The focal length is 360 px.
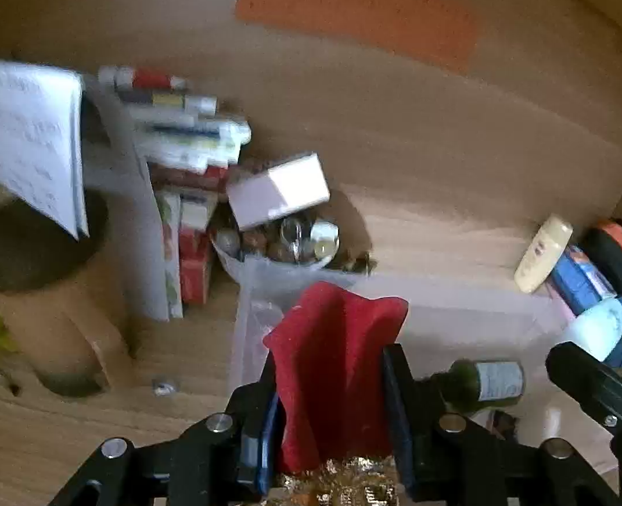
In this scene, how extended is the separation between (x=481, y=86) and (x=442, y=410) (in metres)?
0.309

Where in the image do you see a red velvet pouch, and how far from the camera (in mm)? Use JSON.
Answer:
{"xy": [332, 373], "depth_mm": 115}

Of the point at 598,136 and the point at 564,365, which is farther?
the point at 598,136

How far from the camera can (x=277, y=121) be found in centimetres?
29.5

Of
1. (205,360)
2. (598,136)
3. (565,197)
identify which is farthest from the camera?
(565,197)

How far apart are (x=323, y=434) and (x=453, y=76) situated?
0.305 m

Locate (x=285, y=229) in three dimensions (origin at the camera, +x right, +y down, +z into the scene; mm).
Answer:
(-19, -18, 269)

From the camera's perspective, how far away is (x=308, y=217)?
11.59 inches

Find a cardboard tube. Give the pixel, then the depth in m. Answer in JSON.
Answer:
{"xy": [47, 291], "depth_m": 0.135}

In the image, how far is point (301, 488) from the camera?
0.091 m

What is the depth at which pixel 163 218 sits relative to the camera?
216mm

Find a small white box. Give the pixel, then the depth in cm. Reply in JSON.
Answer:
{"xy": [280, 189], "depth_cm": 25.6}

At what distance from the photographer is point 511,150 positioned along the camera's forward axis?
325mm

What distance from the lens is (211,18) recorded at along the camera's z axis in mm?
234

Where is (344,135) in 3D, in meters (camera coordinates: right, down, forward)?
(0.029, -0.106, 0.308)

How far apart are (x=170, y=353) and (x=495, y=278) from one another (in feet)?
1.219

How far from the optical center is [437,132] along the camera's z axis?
311 mm

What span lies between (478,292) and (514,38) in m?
0.241

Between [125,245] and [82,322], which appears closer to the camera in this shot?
[82,322]

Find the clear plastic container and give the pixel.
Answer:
(512,317)

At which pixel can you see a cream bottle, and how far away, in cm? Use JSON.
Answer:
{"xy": [544, 253], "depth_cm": 35.4}

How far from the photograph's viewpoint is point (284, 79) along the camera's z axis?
0.895 ft
